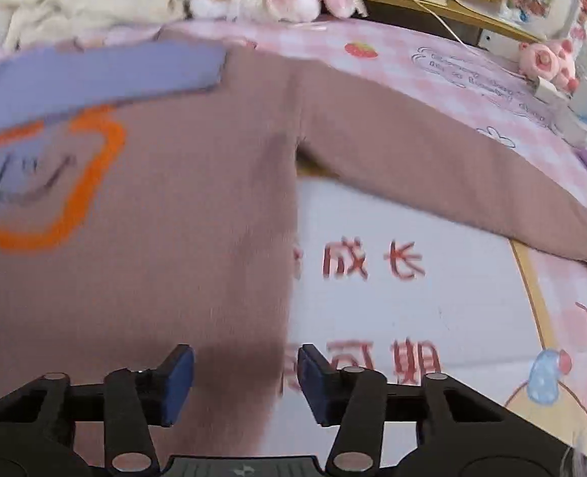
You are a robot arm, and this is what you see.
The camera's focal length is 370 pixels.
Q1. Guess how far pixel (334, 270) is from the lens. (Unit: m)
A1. 0.205 meters.

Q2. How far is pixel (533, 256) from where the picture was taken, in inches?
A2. 9.1 inches.

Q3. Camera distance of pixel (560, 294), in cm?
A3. 21.5 centimeters.

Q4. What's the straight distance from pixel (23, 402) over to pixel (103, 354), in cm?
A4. 9.5 centimeters.

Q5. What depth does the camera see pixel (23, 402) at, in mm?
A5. 64 millimeters.

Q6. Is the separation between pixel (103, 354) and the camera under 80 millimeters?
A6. Nope.

